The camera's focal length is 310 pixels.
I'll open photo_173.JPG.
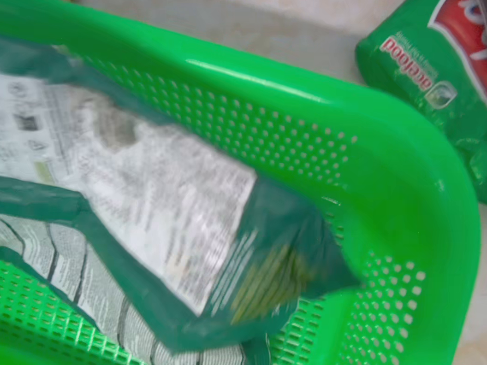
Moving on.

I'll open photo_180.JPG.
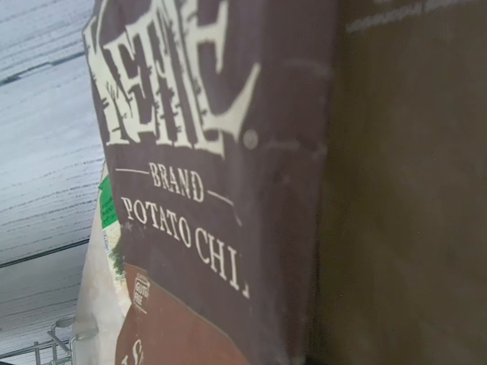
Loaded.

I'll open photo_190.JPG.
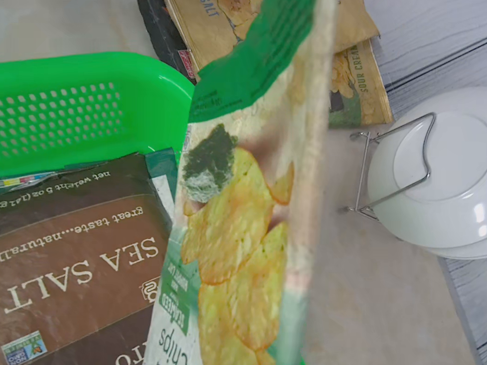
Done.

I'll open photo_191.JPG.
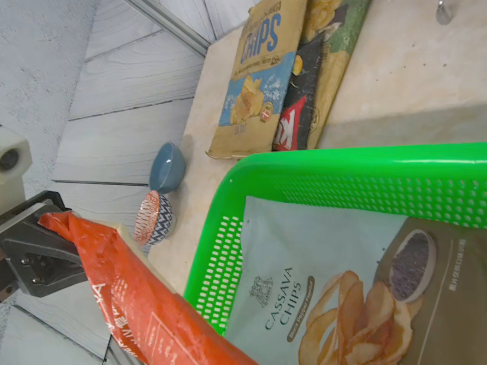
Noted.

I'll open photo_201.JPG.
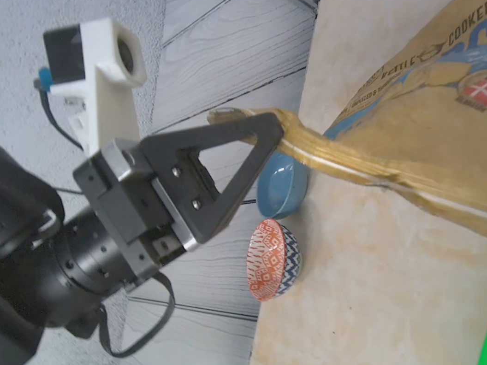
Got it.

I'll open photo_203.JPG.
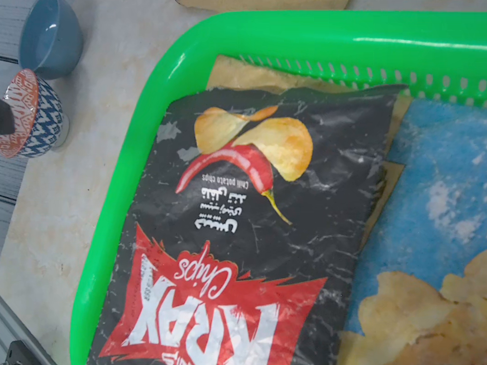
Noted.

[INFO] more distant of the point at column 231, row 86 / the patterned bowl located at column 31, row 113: the patterned bowl located at column 31, row 113
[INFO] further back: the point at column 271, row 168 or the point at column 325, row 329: the point at column 271, row 168
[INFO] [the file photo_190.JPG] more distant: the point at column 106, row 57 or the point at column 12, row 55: the point at column 12, row 55
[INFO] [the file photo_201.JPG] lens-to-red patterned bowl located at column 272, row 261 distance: 45.8 centimetres
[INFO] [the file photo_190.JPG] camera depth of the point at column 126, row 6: 41.0 centimetres
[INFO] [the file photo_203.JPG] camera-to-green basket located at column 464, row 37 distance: 12.1 centimetres
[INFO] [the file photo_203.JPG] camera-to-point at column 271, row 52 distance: 18.7 centimetres
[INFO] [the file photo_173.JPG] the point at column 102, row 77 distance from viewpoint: 14.7 centimetres
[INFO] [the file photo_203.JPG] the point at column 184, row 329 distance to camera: 15.7 centimetres
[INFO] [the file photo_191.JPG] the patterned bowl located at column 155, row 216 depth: 63.6 centimetres
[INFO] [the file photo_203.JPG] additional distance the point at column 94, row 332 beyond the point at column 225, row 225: 4.6 centimetres
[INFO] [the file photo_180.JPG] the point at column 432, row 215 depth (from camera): 7.3 centimetres
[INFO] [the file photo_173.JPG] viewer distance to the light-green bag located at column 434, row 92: 20.6 centimetres
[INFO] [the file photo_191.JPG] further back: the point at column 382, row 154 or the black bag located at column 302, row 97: the black bag located at column 302, row 97
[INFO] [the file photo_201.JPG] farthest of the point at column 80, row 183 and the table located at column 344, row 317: the table located at column 344, row 317
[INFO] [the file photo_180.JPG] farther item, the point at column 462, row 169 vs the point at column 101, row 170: the point at column 101, row 170
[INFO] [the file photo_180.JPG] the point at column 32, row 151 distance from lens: 27.6 centimetres
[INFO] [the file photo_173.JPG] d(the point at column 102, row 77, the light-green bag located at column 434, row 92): 19.9 centimetres
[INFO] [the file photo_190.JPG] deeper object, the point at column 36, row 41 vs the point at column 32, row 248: the point at column 36, row 41
